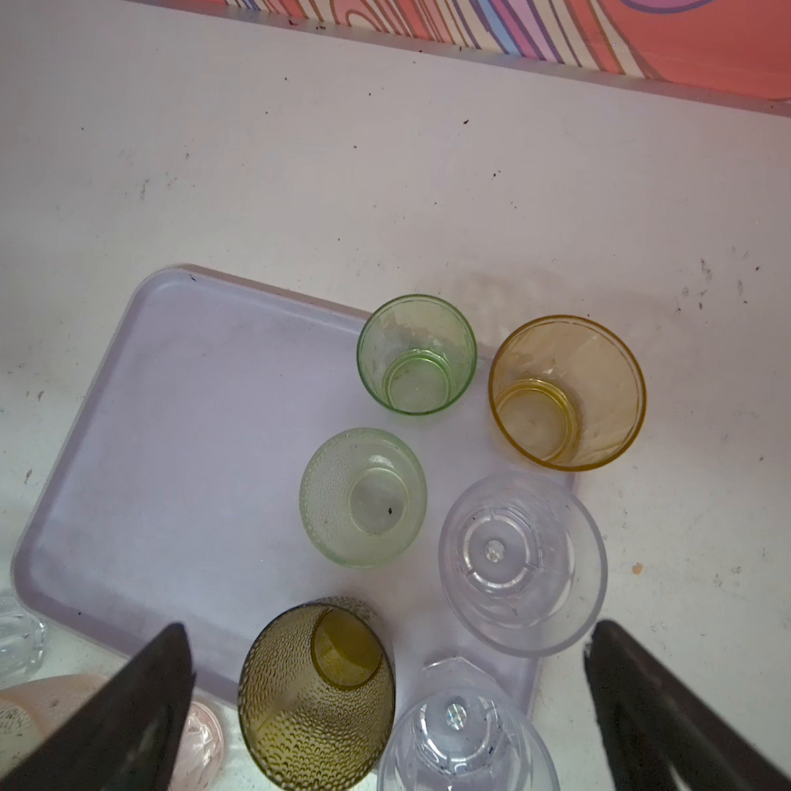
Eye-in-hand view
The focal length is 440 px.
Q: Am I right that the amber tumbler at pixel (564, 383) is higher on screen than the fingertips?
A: Yes.
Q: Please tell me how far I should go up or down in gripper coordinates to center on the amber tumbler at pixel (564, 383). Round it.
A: Shift 2 in down.
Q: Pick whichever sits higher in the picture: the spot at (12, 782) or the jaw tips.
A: The jaw tips are higher in the picture.
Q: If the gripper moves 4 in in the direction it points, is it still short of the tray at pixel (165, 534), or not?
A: yes
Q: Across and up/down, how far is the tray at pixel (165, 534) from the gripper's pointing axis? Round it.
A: It's 6 in left and 6 in down in the gripper's frame.
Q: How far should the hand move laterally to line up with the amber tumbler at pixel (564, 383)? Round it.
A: Around 5 in right.
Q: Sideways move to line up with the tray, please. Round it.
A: From here, 6 in left.
